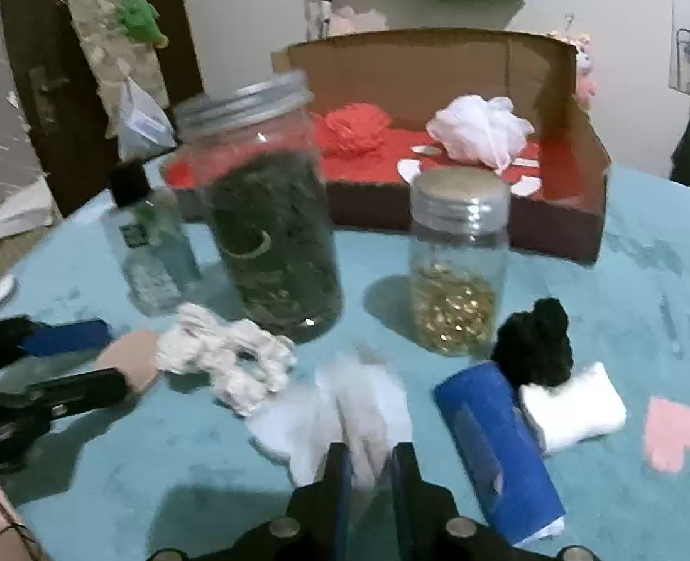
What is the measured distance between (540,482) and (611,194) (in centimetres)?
31.3

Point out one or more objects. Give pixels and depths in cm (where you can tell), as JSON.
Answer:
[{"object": "black scrunchie", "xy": [535, 341], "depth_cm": 13.0}, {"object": "blue roll", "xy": [499, 449], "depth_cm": 11.7}, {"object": "crumpled white tissue", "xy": [359, 418]}]

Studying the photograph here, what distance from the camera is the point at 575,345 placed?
0.17 metres

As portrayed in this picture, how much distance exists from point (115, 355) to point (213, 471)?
11.0 centimetres

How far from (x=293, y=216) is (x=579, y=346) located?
0.15 metres

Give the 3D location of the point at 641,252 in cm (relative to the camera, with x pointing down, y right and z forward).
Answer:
(-3.3, 21.5, 22.4)

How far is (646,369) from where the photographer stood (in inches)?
5.74

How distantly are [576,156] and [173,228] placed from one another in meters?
0.32

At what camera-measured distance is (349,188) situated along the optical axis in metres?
0.25

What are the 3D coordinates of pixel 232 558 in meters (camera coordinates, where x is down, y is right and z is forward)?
(0.052, -0.023, 0.058)

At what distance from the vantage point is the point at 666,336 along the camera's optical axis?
159 mm

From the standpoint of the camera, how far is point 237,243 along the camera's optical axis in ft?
0.53

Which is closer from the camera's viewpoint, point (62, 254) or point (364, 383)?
point (364, 383)

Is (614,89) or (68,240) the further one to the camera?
(614,89)

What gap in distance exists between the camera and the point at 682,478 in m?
0.10

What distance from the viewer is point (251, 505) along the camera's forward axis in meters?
0.13

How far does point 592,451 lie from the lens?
12.0cm

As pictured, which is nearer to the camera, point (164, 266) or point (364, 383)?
point (364, 383)
